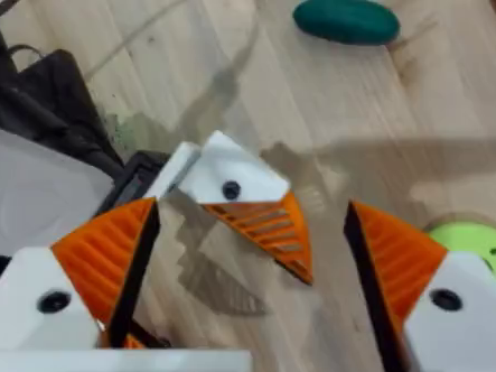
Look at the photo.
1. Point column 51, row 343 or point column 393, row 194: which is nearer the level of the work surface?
point column 393, row 194
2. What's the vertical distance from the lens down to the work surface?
403 mm
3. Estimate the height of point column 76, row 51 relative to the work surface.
0 mm
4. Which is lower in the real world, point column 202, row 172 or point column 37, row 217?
point column 202, row 172
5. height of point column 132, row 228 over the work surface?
290 mm
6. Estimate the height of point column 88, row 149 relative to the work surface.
176 mm
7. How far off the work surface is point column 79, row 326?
331 mm
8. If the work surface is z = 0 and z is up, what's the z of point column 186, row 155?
198 mm
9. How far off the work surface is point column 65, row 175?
227 mm
